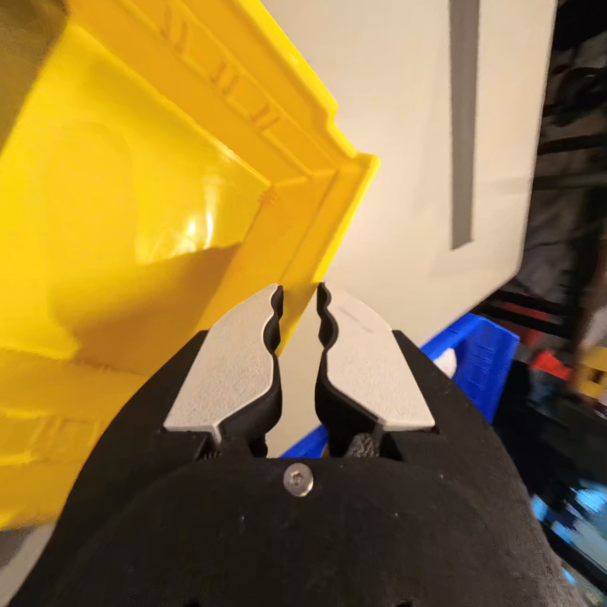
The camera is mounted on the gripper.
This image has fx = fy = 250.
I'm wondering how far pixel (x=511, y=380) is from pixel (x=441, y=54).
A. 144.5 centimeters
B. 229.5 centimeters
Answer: B. 229.5 centimeters
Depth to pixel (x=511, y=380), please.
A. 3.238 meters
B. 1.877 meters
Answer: B. 1.877 meters
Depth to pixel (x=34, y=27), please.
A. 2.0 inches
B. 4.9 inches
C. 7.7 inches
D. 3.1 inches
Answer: B. 4.9 inches
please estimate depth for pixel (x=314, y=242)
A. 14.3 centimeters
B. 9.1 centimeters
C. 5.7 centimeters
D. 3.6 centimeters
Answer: A. 14.3 centimeters
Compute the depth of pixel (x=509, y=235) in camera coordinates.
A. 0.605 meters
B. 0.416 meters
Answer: B. 0.416 meters
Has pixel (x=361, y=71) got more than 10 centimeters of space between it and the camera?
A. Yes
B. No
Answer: A. Yes
